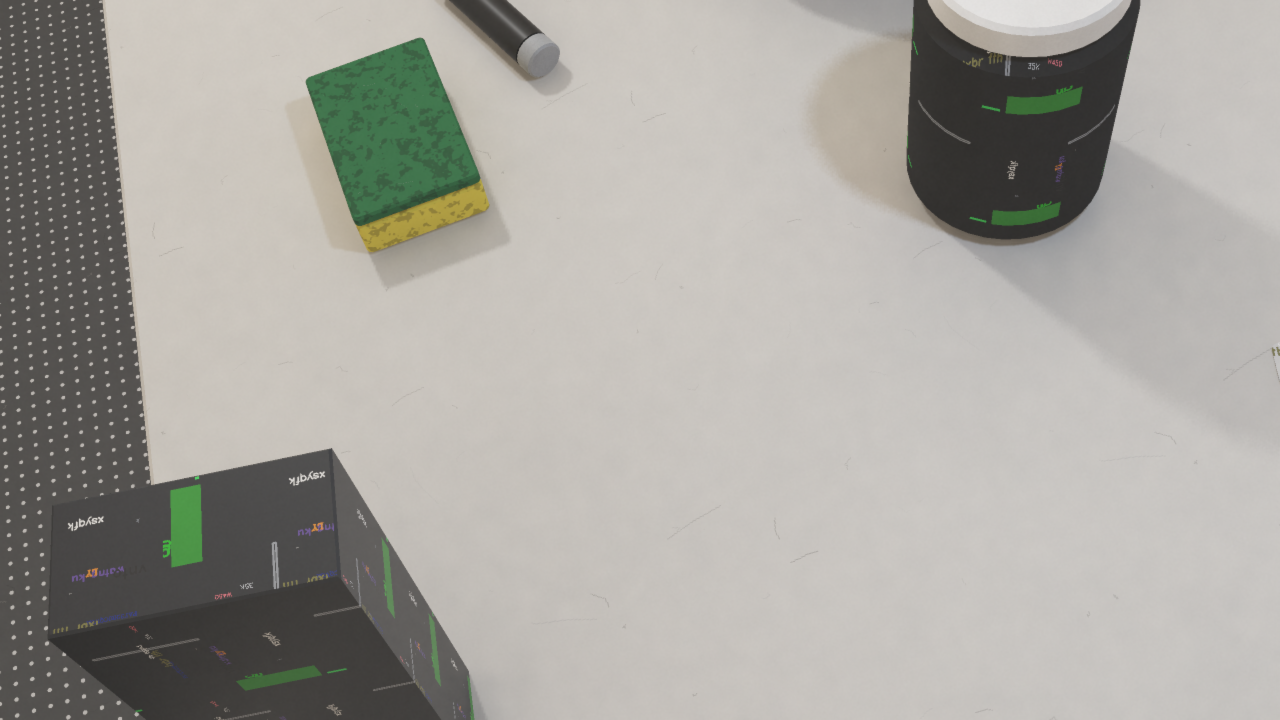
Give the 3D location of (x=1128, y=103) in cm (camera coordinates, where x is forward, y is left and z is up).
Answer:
(68.3, -21.2, 11.1)

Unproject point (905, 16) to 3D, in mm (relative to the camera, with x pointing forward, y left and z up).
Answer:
(722, -122, 157)

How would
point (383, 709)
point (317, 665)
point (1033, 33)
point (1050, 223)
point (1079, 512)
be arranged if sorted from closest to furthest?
point (317, 665) < point (383, 709) < point (1033, 33) < point (1079, 512) < point (1050, 223)

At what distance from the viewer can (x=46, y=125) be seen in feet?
5.673

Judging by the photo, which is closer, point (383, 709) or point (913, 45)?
point (383, 709)

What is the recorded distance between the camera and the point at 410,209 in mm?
674

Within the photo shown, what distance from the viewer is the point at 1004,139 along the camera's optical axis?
593 mm

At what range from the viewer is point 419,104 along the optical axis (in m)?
0.694

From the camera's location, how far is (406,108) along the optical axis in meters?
0.694

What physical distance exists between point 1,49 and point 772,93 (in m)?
1.364

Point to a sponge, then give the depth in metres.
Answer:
(396, 145), 0.684 metres

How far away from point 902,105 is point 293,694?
0.379 metres

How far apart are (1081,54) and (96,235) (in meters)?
1.301

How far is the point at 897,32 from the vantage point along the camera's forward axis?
2.356ft

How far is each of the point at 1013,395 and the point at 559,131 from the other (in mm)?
236

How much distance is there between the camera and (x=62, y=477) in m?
1.496

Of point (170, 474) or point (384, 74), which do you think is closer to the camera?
point (170, 474)

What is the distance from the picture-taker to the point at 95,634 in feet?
1.358
